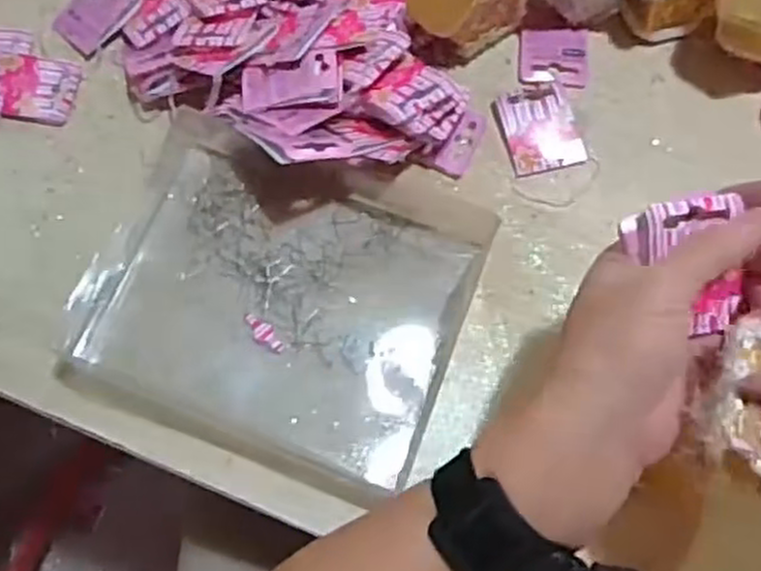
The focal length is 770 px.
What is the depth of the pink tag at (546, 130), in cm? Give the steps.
Opposite edges: (523, 87), (552, 171)
Real size ≈ 5.7 cm
Size in pixels = √((552 − 523)² + (171 − 87)²) = 89 px
Depth = focal length × real size ÷ size in pixels = 770 × 5.7 ÷ 89 = 49.3 cm
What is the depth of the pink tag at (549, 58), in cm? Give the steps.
Opposite edges: (518, 58), (588, 58)
Real size ≈ 4.7 cm
Size in pixels = 588 − 518 = 70 px
Depth = focal length × real size ÷ size in pixels = 770 × 4.7 ÷ 70 = 51.7 cm
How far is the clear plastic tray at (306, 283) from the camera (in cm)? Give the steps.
Opposite edges: (94, 255), (438, 392)
Real size ≈ 22.3 cm
Size in pixels = √((438 − 94)² + (392 − 255)²) = 370 px
Depth = focal length × real size ÷ size in pixels = 770 × 22.3 ÷ 370 = 46.4 cm
